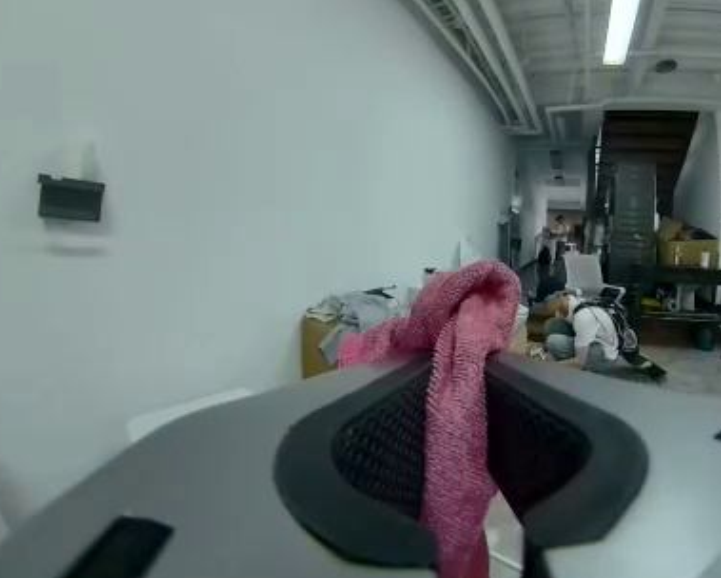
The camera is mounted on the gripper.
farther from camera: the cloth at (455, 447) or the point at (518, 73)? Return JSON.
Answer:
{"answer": "point at (518, 73)"}
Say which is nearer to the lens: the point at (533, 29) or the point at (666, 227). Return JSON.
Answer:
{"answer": "point at (533, 29)"}
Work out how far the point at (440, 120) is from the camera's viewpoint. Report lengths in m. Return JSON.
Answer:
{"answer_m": 1.79}
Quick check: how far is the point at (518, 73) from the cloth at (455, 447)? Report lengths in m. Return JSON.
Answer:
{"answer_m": 2.76}
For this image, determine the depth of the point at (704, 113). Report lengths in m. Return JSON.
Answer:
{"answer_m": 1.33}
